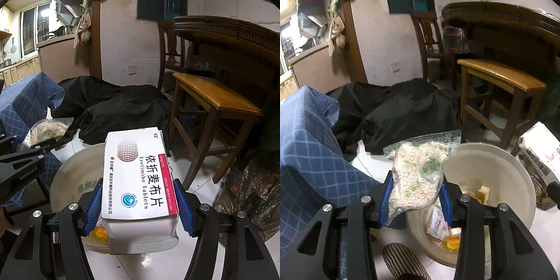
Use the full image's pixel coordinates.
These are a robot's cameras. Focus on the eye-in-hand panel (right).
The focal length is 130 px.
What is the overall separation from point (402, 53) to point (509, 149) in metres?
1.217

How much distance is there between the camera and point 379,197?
0.257ft

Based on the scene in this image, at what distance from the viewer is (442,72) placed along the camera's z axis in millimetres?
1490

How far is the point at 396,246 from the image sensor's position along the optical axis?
360 mm

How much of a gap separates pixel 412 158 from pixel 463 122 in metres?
0.641

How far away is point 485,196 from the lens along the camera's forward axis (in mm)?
311

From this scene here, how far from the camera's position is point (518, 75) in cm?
34.7

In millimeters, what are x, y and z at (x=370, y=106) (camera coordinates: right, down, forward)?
(-337, -230, 845)

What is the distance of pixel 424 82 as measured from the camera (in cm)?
107.4

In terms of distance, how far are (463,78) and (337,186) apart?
0.615 metres

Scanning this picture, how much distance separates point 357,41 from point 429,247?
1.196 meters

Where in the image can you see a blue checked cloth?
(285, 155)

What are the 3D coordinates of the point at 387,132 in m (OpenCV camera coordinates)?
(-0.162, -0.039, 0.653)

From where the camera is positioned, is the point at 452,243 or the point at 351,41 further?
the point at 351,41

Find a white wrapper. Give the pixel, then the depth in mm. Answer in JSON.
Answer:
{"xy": [437, 220], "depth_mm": 309}

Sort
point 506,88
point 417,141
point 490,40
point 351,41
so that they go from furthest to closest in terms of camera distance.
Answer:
point 351,41, point 490,40, point 506,88, point 417,141

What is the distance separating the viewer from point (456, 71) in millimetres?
1044

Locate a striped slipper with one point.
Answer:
(401,260)

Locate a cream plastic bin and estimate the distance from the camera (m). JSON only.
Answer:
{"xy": [511, 163], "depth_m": 0.233}

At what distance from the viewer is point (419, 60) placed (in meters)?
1.273

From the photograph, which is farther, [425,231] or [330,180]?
[425,231]
